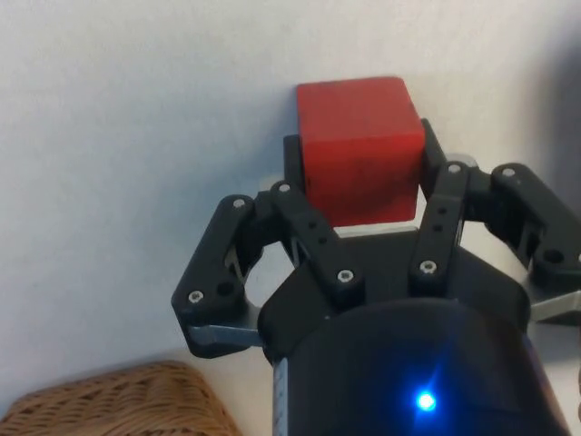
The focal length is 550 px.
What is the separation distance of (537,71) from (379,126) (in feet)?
0.329

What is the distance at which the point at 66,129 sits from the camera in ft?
0.871

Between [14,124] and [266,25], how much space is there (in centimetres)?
12.7

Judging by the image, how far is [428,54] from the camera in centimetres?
25.7

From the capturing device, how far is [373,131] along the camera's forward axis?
0.726 ft

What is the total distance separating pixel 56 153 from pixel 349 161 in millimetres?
147

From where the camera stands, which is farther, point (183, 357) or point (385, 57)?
point (183, 357)

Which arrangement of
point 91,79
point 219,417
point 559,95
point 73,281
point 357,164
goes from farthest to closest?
point 219,417, point 73,281, point 559,95, point 91,79, point 357,164

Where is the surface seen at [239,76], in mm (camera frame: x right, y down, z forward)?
(-25, -70, 256)

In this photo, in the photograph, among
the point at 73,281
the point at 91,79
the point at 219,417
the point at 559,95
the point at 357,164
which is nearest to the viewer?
the point at 357,164

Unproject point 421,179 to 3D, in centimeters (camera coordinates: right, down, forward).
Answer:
(5.4, -2.0, 23.1)

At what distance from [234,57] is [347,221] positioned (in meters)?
0.090

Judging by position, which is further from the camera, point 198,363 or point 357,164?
point 198,363

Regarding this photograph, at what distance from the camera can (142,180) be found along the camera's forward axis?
0.288 meters

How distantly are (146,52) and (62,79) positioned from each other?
4.1 cm

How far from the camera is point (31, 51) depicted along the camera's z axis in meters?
0.240

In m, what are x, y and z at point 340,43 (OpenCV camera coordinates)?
(0.022, -0.083, 0.250)

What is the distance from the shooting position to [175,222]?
308mm

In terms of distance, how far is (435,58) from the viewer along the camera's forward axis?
25.9cm

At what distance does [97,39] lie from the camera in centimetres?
23.9

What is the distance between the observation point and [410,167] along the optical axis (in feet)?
0.760

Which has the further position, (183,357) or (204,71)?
(183,357)

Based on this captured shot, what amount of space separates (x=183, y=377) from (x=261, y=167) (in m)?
0.170
